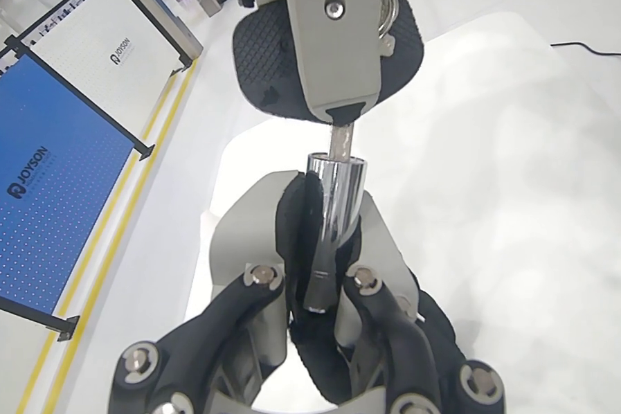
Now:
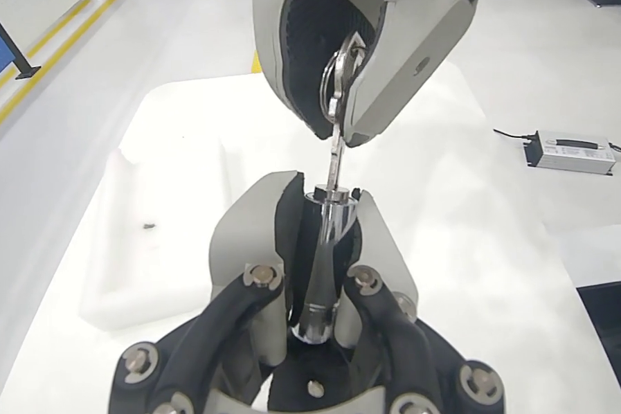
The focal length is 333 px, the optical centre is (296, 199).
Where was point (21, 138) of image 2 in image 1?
[154, 207]
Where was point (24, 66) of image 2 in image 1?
[142, 148]
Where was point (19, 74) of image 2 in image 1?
[140, 156]
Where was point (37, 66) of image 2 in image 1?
[152, 145]
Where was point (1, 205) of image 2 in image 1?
[151, 265]
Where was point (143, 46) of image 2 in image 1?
[225, 98]
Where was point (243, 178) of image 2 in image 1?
hidden
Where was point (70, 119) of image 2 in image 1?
[184, 180]
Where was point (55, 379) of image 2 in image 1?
out of view
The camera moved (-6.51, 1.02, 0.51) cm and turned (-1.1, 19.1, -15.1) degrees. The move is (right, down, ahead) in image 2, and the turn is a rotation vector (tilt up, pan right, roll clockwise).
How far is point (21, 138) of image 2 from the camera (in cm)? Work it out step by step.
Same point in image 1: (154, 207)
Lens distortion: too large to triangulate
Depth by eye ≈ 177.1 cm
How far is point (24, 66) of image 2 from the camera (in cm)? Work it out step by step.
Same point in image 1: (142, 148)
Lens distortion: too large to triangulate
Depth by eye ≈ 225.6 cm
